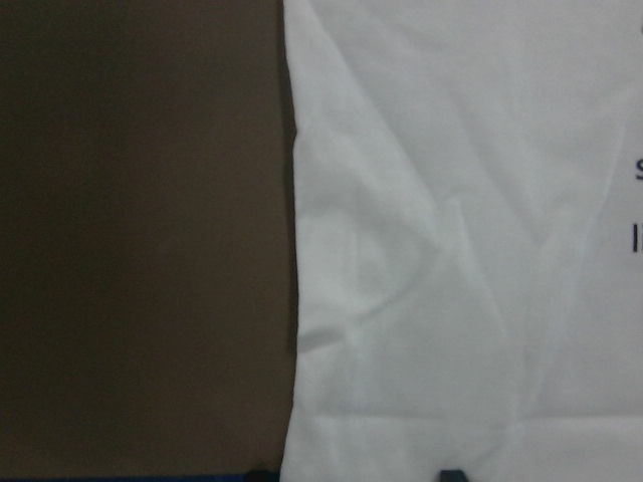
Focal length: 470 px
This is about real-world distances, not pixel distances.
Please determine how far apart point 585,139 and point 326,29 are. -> 0.086 m.
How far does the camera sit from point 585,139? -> 0.144 m.
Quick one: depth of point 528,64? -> 0.143 m.
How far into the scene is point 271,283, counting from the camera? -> 0.142 m.
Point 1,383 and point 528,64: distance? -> 0.188 m.
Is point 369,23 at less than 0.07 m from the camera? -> No.
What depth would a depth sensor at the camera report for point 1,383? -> 0.141 m.
